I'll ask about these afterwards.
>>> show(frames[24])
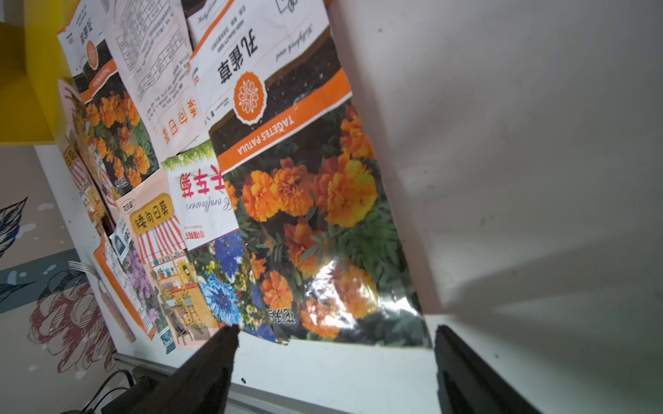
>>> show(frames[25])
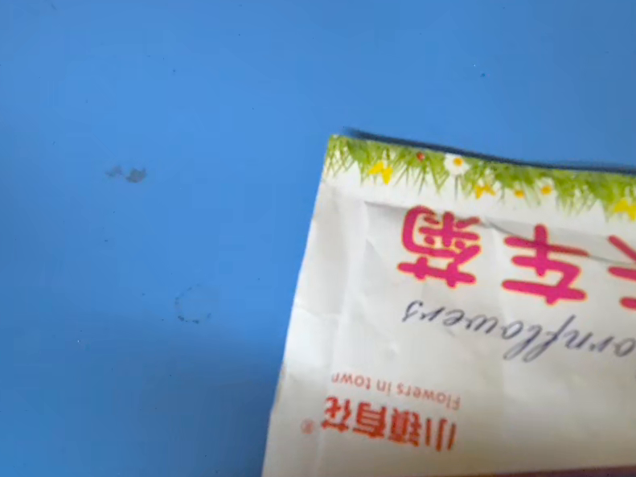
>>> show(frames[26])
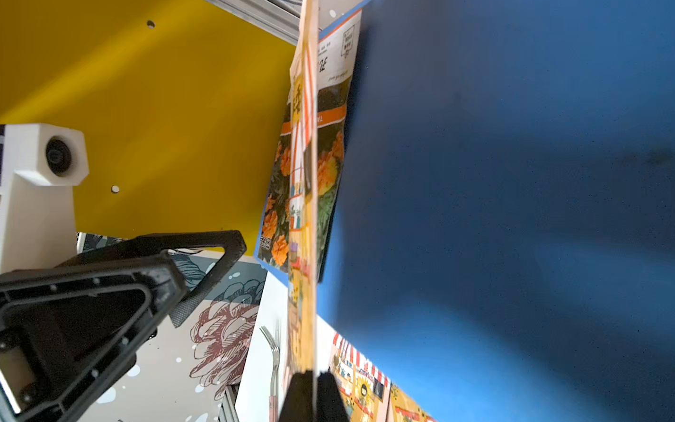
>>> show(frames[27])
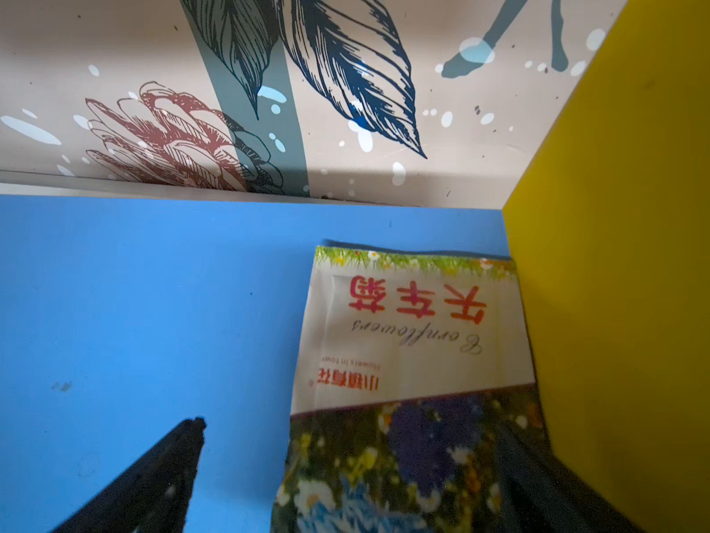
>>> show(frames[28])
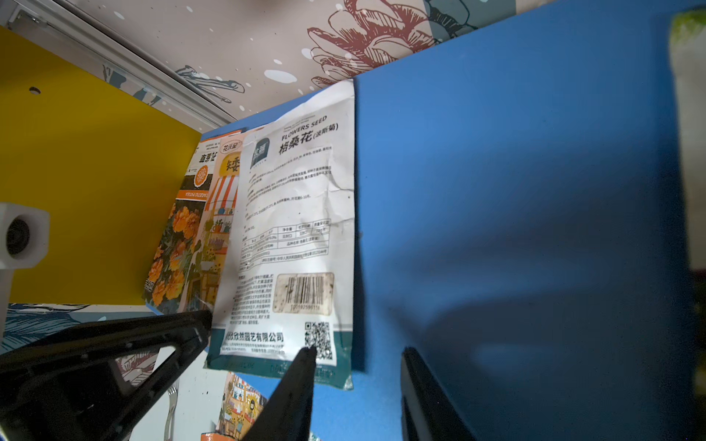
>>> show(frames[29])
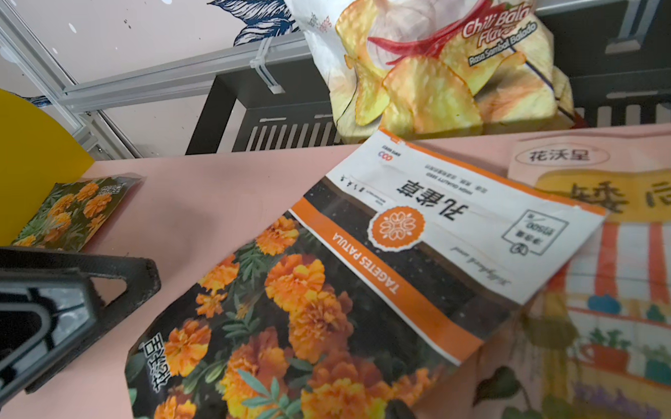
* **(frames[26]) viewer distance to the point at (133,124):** 24.4 cm.
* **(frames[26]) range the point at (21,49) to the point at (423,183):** 28.2 cm.
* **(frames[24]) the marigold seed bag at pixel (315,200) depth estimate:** 11.5 cm.
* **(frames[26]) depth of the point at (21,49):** 20.2 cm.
